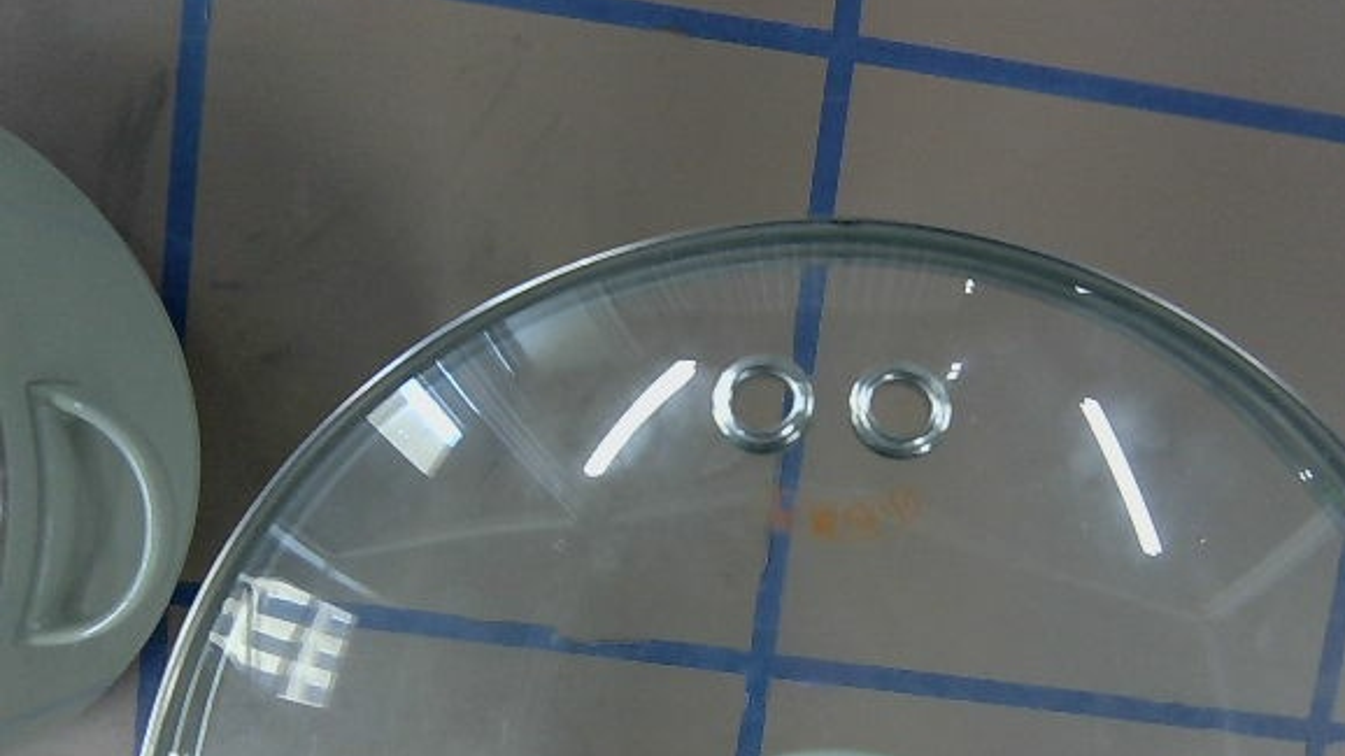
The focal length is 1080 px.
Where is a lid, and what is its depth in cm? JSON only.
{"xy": [96, 389], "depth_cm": 31.3}
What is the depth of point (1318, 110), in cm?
41.1
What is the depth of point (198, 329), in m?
0.404
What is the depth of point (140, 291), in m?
0.359
